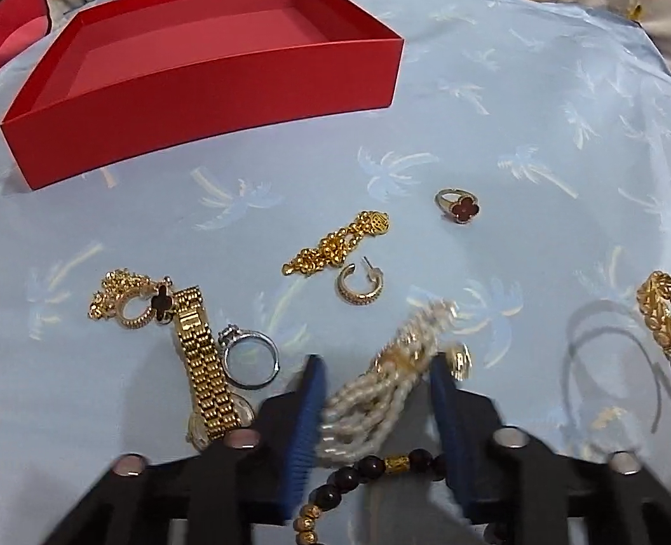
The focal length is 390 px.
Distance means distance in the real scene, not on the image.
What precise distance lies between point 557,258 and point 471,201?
52mm

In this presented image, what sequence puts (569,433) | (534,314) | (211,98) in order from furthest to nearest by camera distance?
(211,98) → (534,314) → (569,433)

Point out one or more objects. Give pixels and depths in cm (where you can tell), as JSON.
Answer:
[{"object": "red clover ring", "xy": [457, 209]}, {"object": "empty red box", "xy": [208, 104], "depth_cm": 19.1}, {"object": "gold chain", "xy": [336, 243]}, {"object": "silver ring", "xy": [250, 358]}, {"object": "hoop earring", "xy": [359, 285]}, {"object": "gold watch band", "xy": [200, 358]}]

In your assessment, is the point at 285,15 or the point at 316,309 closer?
the point at 316,309

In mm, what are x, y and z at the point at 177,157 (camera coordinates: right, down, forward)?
(-88, -62, 197)

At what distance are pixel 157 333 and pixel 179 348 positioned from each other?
1.2 centimetres

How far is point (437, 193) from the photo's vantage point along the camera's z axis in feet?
0.621

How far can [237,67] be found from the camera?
179 mm

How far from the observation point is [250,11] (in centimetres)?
33.3

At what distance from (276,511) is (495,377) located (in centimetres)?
9.6

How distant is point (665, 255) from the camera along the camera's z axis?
0.173 meters

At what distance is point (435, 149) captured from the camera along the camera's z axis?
0.213 metres

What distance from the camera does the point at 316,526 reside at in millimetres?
100

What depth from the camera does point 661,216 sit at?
0.195 metres

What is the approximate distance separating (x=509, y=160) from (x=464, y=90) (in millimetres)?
88

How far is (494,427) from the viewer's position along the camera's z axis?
8.0cm

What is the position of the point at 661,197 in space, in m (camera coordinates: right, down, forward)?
(0.236, -0.054, 0.209)

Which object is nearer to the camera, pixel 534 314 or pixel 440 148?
pixel 534 314
